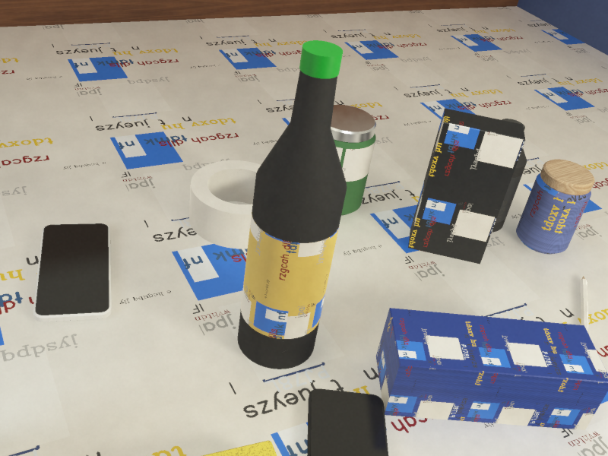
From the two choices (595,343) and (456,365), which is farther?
(595,343)

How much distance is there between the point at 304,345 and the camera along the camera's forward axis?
2.138 feet

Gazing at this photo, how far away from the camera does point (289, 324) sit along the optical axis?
624mm

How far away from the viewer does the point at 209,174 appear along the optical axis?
82.4 cm

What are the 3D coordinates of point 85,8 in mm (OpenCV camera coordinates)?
(-388, -390, 1245)

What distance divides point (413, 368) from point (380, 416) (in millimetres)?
59

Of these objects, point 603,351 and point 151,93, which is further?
point 151,93

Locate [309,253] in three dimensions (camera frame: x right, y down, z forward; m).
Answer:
(0.005, 0.021, 0.579)

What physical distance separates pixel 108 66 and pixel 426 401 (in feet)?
2.569

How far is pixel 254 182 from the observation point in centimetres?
85.1

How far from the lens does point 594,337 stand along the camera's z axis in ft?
2.481

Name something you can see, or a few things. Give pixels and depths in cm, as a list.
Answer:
- phone [74,273]: 71.3 cm
- box [489,370]: 60.1 cm
- bottle [294,223]: 55.9 cm

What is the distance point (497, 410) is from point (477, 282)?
20.6cm

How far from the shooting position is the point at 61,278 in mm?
705

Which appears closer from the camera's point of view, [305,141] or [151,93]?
[305,141]

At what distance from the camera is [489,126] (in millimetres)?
749

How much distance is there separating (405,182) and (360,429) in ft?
1.443

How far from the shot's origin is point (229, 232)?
2.568 feet
